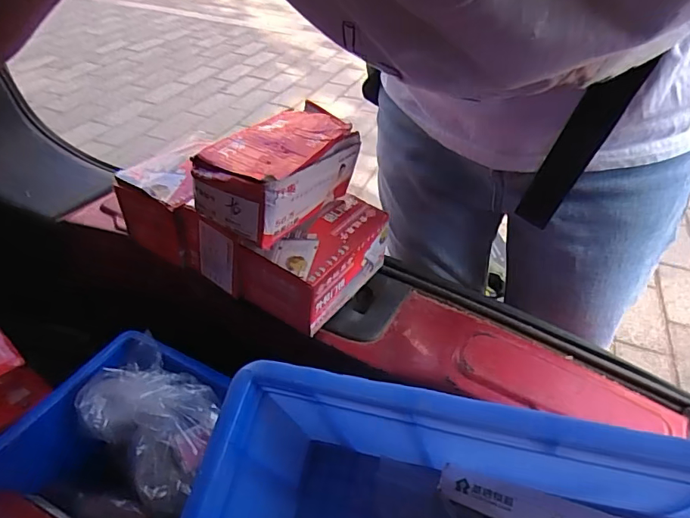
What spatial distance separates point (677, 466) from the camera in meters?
0.235

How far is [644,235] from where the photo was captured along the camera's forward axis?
0.455 metres

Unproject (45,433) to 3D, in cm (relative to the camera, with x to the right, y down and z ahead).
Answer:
(-29.6, 17.2, 47.3)

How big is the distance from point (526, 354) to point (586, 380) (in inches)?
2.13

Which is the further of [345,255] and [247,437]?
[345,255]

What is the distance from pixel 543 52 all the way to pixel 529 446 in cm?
20.0

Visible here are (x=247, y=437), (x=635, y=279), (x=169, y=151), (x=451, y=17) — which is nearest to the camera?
(x=451, y=17)

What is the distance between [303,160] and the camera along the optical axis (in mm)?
417

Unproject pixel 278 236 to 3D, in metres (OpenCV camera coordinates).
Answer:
(-0.060, -0.020, 0.427)

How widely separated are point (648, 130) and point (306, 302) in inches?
12.60

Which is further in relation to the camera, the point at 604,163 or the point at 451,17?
the point at 604,163

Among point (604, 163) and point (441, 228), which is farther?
point (441, 228)

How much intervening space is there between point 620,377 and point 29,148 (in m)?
0.726

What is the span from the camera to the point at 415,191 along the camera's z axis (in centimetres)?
53.4

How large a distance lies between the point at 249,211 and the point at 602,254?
33.8 centimetres

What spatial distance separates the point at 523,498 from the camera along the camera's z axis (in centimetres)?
30.2

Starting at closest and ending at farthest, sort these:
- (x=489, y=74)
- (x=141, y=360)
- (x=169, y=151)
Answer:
(x=489, y=74) → (x=141, y=360) → (x=169, y=151)

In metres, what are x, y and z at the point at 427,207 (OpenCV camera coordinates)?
(0.092, -0.057, 0.535)

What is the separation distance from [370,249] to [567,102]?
21.8 centimetres

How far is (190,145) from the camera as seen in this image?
82.16 inches

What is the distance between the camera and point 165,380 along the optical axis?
1.590 feet

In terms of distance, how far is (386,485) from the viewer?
36.9cm

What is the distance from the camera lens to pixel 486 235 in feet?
1.926
